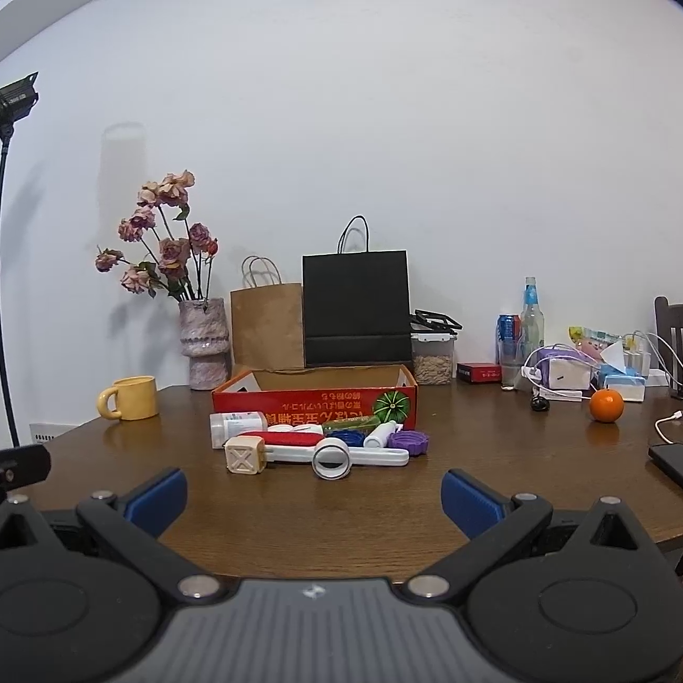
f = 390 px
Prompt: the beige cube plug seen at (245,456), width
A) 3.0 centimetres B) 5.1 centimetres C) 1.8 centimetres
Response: B)

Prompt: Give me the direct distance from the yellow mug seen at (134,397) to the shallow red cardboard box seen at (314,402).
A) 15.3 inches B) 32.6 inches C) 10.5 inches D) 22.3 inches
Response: A)

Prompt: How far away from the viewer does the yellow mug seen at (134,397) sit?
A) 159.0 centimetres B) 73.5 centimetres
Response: B)

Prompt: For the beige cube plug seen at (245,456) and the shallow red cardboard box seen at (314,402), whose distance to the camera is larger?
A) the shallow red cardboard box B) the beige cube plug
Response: A)

